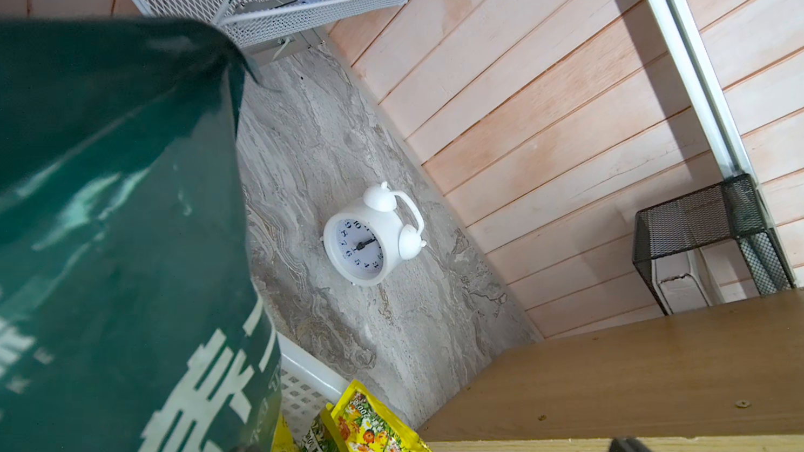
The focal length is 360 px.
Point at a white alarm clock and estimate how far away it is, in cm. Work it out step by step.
Pixel: (367, 238)
Opposite edges: (350, 203), (396, 265)
Apparent span = √((396 - 350)² + (265 - 203)²) = 77 px
True span ≈ 7.8 cm
Depth = focal length × true span / apparent span = 360 × 7.8 / 77 = 36.5 cm
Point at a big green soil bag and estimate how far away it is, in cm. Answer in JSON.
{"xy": [47, 313], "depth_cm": 6.0}
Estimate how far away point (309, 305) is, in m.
0.384
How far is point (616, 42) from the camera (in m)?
0.448
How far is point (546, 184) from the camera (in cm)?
57.2
